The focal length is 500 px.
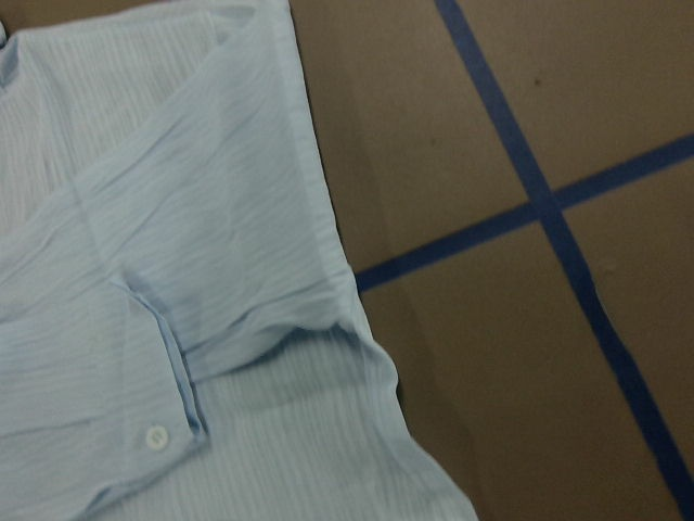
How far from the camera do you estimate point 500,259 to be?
0.229 meters

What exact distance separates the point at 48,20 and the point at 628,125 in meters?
0.364

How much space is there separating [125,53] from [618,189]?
0.290 metres

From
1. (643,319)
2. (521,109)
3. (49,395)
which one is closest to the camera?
(643,319)

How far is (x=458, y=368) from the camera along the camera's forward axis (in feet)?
0.741

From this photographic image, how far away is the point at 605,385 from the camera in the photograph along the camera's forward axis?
0.209 m

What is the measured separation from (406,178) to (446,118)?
0.115ft

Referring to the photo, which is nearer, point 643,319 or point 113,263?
point 643,319

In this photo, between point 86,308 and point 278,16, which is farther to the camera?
point 86,308

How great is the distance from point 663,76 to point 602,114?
1.16 inches

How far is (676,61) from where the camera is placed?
22.0cm

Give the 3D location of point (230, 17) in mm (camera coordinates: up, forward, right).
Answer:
(139, 290, -68)

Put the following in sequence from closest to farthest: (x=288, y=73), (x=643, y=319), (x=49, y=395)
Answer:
1. (x=643, y=319)
2. (x=288, y=73)
3. (x=49, y=395)

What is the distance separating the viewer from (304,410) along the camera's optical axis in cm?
24.1

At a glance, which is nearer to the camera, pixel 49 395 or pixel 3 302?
pixel 49 395

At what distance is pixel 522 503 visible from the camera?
21.0cm

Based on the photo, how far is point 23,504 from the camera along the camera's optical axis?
0.280m

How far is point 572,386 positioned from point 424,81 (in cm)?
15.9

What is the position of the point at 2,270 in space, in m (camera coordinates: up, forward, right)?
(-0.007, 0.315, -0.218)

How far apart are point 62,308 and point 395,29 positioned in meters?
0.246

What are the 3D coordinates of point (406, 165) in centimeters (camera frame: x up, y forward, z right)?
(4.6, 24.8, 2.9)

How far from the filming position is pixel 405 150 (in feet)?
0.819

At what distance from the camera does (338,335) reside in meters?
0.239
